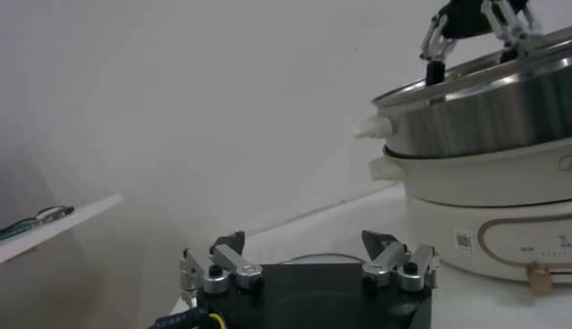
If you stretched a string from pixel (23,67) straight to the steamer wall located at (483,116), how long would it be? ~880 millimetres
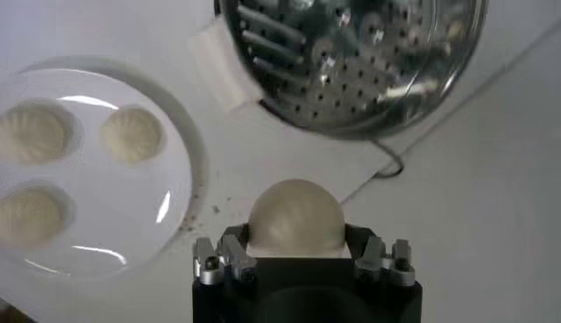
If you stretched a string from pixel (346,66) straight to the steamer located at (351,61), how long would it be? ~9 millimetres
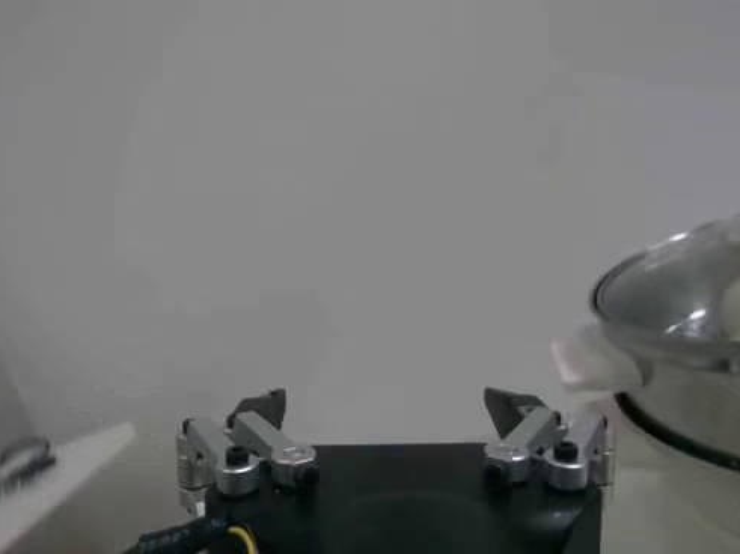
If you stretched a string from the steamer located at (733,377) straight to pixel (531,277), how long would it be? ~382 millimetres
